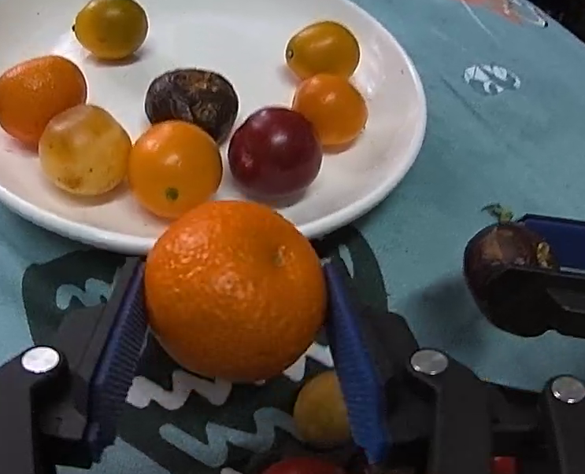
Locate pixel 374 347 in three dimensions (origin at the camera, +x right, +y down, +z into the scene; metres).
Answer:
(0.016, 0.022, 0.093)

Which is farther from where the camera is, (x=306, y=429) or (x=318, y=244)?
(x=318, y=244)

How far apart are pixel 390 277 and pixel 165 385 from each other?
10.5cm

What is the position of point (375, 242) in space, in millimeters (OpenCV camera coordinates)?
(38, 3, 219)

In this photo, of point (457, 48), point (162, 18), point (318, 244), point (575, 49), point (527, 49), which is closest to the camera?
point (318, 244)

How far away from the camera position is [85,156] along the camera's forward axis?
0.17 metres

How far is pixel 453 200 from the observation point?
24.3 cm

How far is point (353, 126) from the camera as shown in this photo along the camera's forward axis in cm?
22.2

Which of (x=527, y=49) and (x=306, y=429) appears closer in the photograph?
(x=306, y=429)

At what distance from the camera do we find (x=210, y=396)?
16.5cm

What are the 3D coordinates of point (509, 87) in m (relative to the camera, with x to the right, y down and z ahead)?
(0.156, -0.097, 0.304)

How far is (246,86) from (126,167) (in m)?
0.11

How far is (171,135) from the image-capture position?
0.17 m

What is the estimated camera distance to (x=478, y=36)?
356mm

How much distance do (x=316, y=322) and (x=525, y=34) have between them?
40.3 cm

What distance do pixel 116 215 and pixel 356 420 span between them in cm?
13.5

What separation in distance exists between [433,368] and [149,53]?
247 mm

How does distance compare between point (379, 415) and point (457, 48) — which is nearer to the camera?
point (379, 415)

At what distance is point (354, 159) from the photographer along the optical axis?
9.18 inches

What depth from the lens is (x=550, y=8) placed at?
87.2cm

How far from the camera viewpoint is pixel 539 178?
0.27 metres

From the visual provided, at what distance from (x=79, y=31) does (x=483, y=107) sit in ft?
0.83

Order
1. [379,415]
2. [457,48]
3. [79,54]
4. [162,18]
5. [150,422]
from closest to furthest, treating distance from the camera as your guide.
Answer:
[379,415], [150,422], [79,54], [162,18], [457,48]
